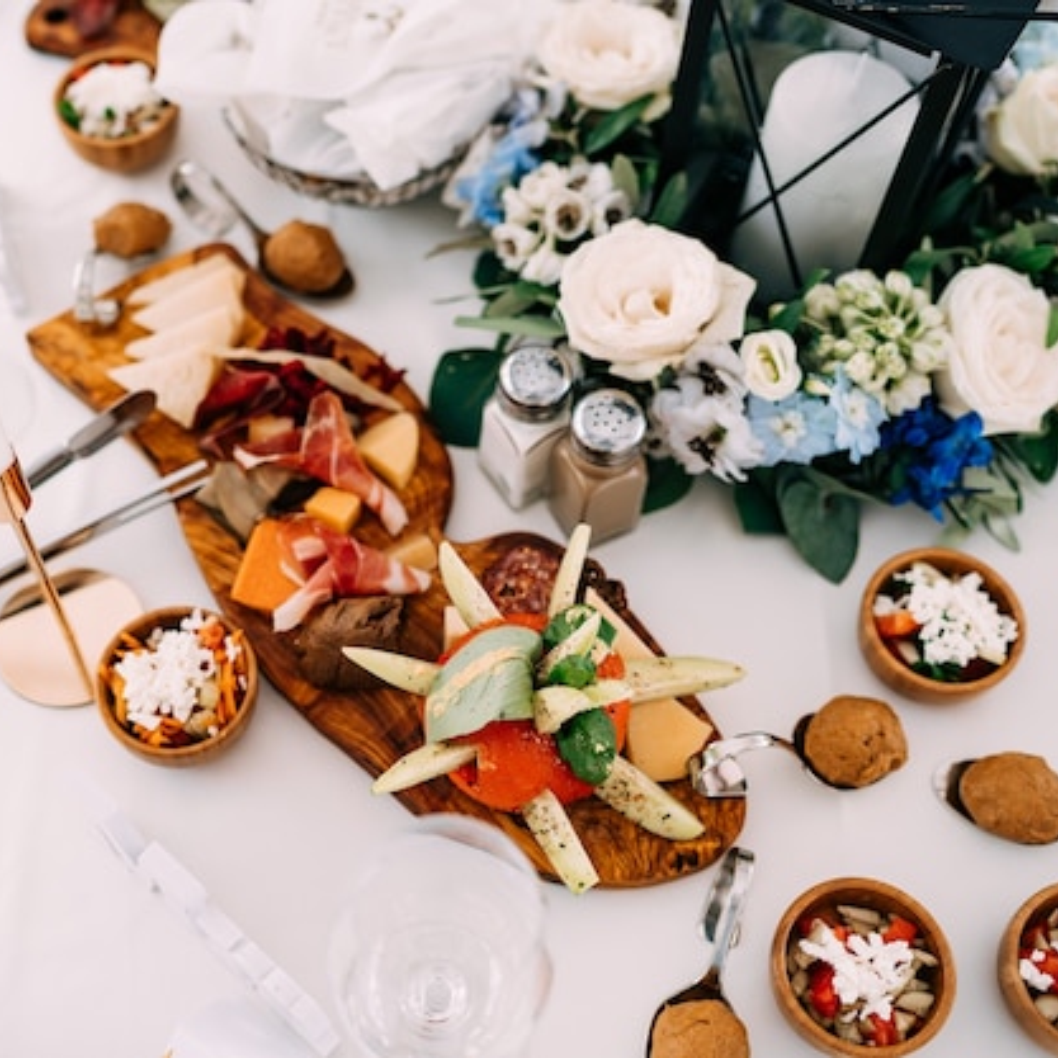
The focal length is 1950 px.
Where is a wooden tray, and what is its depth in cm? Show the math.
Location: (430, 508)
Edge pixels: (69, 315), (658, 879)
Apparent span = √((658 - 69)² + (879 - 315)²) = 815 px
Real span ≈ 39.5 cm
Distance = focal length × real span / apparent span = 1950 × 39.5 / 815 = 94.5 cm
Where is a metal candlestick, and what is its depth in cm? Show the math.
Location: (52, 594)
Edge pixels: (6, 468), (77, 704)
Apparent span = √((77 - 6)² + (704 - 468)²) = 246 px
Real span ≈ 12.2 cm
Distance = focal length × real span / apparent span = 1950 × 12.2 / 246 = 96.7 cm
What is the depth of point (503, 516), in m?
1.01
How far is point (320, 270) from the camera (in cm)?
105.4
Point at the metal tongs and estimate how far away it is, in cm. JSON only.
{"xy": [92, 437], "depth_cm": 98.7}
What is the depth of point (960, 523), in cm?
100.0
